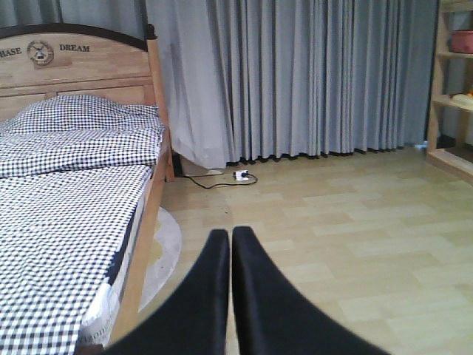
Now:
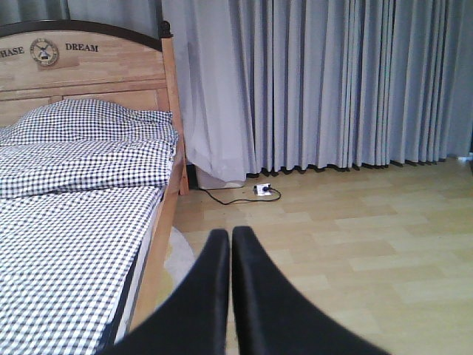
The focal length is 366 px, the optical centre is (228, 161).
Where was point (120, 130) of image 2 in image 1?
[111, 122]
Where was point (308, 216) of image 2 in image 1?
[280, 196]
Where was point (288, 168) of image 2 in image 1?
[264, 156]
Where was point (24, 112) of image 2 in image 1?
[23, 107]
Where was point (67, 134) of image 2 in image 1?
[64, 126]
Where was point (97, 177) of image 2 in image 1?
[95, 158]
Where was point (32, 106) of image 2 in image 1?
[30, 101]
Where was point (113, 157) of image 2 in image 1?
[108, 141]
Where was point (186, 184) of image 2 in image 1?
[172, 172]
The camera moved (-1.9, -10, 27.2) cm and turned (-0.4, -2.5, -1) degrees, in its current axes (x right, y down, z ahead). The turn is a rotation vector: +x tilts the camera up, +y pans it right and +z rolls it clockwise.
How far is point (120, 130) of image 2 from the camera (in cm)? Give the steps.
Match in image 1: (111, 122)
Lens distortion: small
With the camera's turn undone = (111, 122) rotated by (0.4, 2.5, 1) degrees = (129, 118)
Disparity in y = 118 - 130 = -12 px
Pixels from centre = 118 - 161 = -43 px
Depth = (focal length * move down - pixels from centre * move ahead) / disparity = (366 * (-10) - (-43) * 27.2) / (-12) = (-3660 - (-1169.6)) / (-12) = -2490.4 / (-12) = 207.5 cm
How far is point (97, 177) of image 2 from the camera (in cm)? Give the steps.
Match in image 1: (95, 158)
Lens distortion: small
With the camera's turn undone = (95, 158) rotated by (0.4, 2.5, 1) degrees = (113, 153)
Disparity in y = 153 - 177 = -24 px
Pixels from centre = 153 - 161 = -8 px
Depth = (focal length * move down - pixels from centre * move ahead) / disparity = (366 * (-10) - (-8) * 27.2) / (-24) = (-3660 - (-217.6)) / (-24) = -3442.4 / (-24) = 143.4 cm
